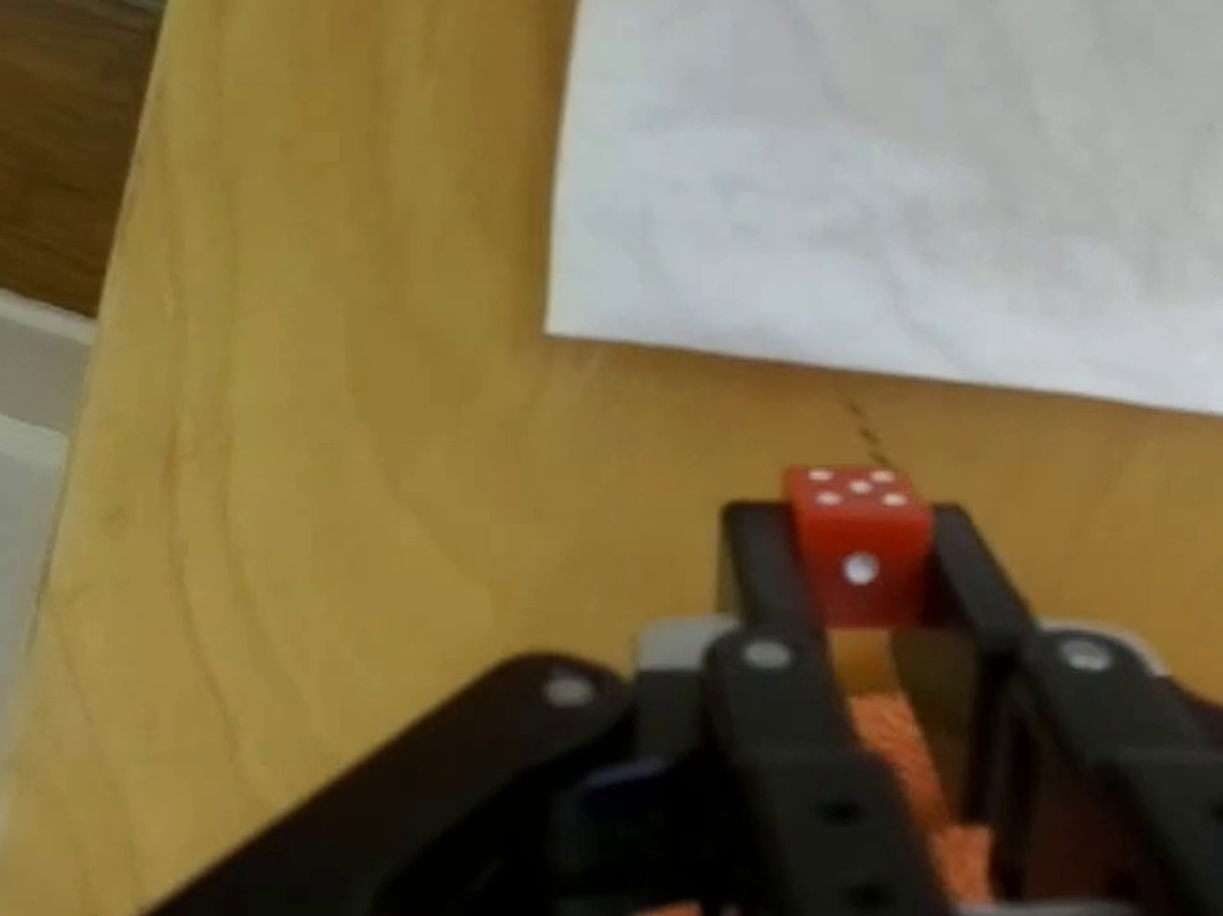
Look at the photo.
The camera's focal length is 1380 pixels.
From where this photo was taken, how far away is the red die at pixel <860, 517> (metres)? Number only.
0.157
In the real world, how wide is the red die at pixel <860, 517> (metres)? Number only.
0.015
